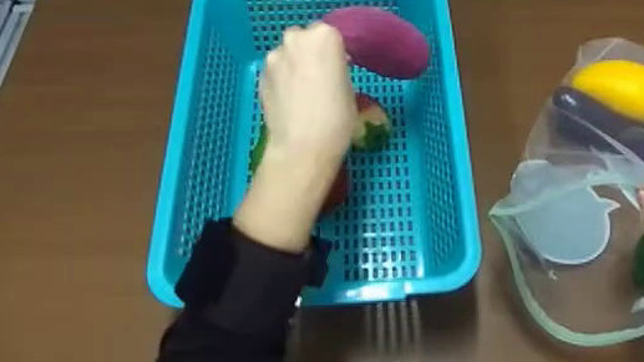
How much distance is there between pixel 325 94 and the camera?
405 millimetres

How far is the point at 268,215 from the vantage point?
1.323 ft

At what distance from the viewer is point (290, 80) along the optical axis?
0.407 m

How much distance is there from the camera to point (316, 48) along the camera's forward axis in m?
0.407

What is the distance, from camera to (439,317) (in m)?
0.612

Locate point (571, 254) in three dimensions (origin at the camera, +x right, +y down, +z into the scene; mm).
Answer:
(236, 70, 607)

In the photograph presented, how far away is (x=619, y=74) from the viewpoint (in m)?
0.651

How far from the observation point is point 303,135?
0.402 m

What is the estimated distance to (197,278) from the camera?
41.0cm

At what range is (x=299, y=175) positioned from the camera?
0.401 m
